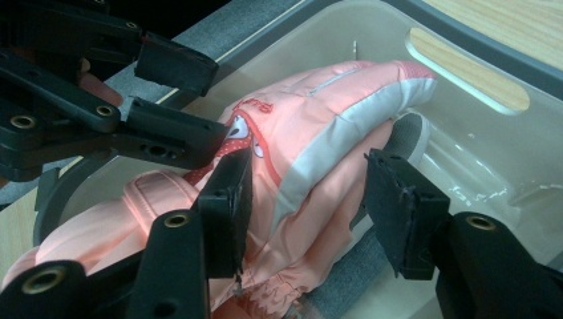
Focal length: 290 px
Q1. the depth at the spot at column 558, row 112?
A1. 0.140 m

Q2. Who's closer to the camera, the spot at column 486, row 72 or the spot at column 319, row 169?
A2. the spot at column 319, row 169

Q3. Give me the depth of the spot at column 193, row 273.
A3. 0.050 m

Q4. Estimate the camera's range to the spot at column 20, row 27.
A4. 0.119 m

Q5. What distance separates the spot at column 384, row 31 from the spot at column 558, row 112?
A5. 0.112 m

